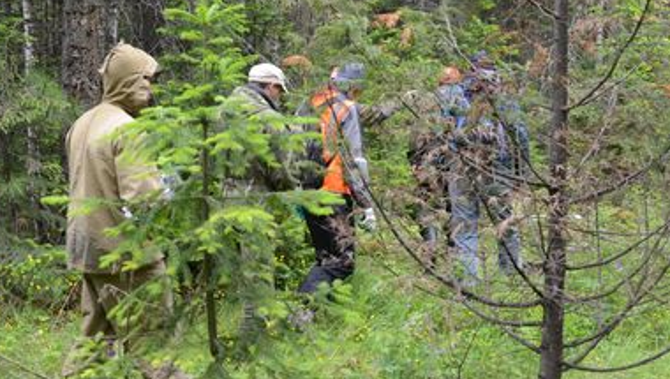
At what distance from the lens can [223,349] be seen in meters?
3.08

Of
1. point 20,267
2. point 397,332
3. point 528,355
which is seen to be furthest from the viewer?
point 20,267

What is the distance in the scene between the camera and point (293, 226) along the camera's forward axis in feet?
12.4

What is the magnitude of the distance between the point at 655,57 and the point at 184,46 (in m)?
8.30

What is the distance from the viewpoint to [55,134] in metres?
9.16

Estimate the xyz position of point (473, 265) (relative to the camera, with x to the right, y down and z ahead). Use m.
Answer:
(0.65, 0.35, 4.10)

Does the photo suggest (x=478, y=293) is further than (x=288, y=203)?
Yes

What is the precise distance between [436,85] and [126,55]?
7.03ft

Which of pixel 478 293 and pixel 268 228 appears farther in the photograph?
pixel 478 293

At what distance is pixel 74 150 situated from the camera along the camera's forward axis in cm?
511

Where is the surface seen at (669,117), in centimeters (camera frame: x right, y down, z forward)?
(141, -31, 366)

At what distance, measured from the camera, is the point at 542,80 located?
3.79 metres

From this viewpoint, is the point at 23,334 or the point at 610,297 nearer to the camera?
the point at 610,297

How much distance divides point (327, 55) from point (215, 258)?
57.0 inches

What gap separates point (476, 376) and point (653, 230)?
153cm

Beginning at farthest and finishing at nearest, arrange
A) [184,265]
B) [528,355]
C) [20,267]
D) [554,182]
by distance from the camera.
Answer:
[20,267] > [528,355] > [554,182] > [184,265]

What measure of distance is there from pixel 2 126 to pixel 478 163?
618 centimetres

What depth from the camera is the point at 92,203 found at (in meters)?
2.96

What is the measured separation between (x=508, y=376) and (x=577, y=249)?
3.60 feet

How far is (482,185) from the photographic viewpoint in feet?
12.3

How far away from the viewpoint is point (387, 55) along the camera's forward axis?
4107 millimetres

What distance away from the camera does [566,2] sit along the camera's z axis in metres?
3.81

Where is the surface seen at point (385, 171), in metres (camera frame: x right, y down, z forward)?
(0.36, -0.13, 6.20)
